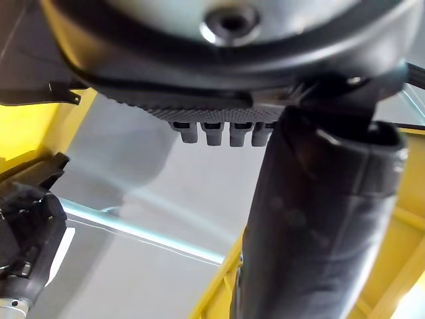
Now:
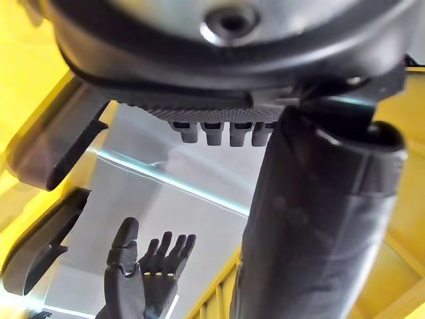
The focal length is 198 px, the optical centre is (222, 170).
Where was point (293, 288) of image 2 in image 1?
on the gripper
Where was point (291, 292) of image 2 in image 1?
on the gripper
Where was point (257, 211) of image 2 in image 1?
on the gripper
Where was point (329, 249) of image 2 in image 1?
on the gripper
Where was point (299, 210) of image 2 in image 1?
on the gripper
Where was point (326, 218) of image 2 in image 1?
on the gripper
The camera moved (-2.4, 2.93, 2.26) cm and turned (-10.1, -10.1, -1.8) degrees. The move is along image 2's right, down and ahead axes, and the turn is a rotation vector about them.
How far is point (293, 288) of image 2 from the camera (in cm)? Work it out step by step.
Same point in image 1: it moves with the camera, so can't triangulate
Depth ~ 5.7 cm
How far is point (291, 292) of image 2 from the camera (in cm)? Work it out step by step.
Same point in image 1: it moves with the camera, so can't triangulate
Depth ~ 5.8 cm
